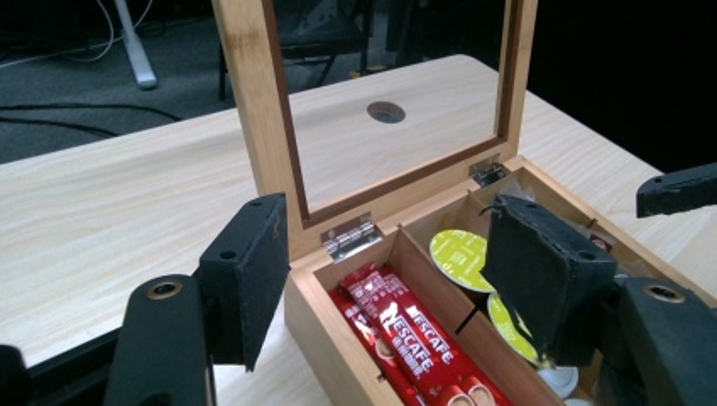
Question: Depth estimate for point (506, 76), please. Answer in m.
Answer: 0.282

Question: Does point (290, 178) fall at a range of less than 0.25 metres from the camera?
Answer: Yep

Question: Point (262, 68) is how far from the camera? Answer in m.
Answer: 0.166

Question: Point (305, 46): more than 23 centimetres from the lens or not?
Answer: Nope

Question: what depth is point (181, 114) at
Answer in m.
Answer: 1.400

